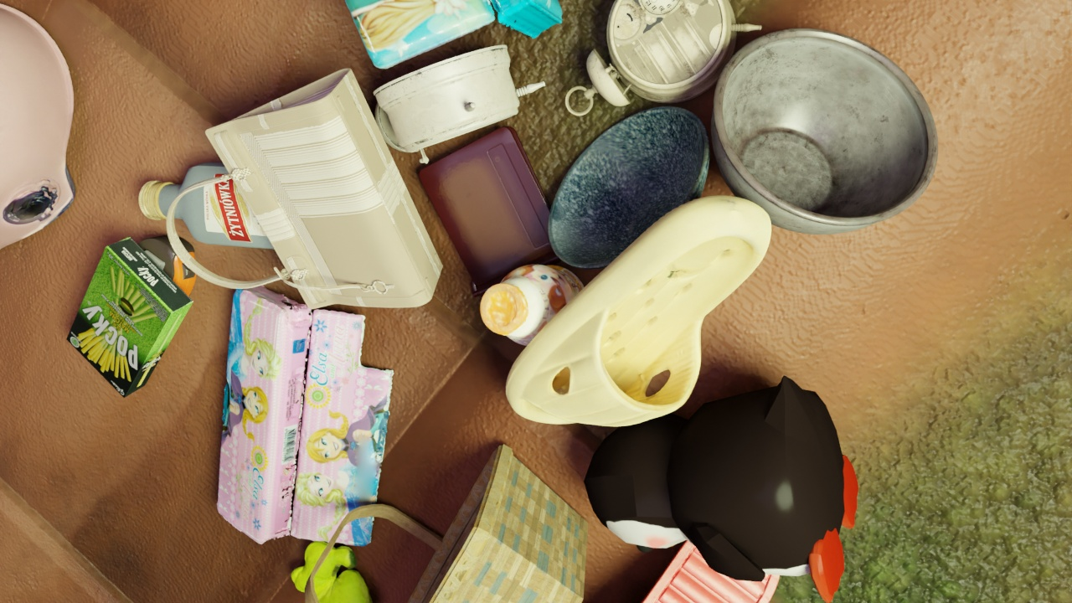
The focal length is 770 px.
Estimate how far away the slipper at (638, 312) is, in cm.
52.7
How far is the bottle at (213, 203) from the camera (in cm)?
67.1
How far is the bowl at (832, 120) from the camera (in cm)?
51.2
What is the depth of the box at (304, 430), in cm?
69.1
